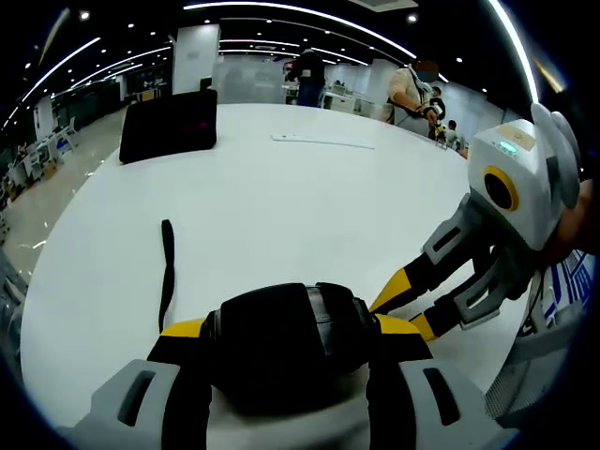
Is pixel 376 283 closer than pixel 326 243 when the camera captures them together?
Yes

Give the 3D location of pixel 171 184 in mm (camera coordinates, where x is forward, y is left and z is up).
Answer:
(268, 200, 73)

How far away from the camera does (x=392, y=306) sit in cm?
14.3

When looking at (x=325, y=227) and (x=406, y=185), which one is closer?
(x=325, y=227)

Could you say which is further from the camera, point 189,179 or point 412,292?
point 189,179

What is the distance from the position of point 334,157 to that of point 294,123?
298 mm

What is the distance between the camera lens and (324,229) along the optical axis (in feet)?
0.80

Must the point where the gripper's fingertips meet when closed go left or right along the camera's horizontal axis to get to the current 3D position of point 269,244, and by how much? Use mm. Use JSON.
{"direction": "left", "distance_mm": 32}

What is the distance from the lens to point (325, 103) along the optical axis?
3.08 m

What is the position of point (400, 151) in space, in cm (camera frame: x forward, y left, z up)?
(61.8, -38.5, 28.7)

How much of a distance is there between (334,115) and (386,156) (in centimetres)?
51.2

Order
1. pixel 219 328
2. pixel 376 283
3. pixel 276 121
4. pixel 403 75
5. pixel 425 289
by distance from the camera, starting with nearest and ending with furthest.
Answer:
pixel 219 328
pixel 425 289
pixel 376 283
pixel 276 121
pixel 403 75

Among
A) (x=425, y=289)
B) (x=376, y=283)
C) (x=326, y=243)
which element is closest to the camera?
(x=425, y=289)

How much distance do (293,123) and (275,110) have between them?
25.5cm

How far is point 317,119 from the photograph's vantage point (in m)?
0.73

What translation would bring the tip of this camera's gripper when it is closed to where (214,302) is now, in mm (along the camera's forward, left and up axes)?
(40, 75, -5)

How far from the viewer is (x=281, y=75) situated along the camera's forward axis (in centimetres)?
103.4

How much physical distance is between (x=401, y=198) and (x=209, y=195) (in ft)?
1.10

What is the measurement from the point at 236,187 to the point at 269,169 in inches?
3.16

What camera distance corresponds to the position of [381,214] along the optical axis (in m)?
0.29

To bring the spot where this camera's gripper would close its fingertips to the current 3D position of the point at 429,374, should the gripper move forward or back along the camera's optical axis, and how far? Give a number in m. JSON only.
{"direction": "back", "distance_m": 0.071}

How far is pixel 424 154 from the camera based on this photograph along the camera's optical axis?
2.317 feet

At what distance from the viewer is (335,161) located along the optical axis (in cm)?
40.5

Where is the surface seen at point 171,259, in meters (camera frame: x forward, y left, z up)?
(0.170, 0.125, -0.030)

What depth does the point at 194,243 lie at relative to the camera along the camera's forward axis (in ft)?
0.65

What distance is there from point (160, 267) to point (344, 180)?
315 millimetres

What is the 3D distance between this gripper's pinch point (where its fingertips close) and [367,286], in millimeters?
102
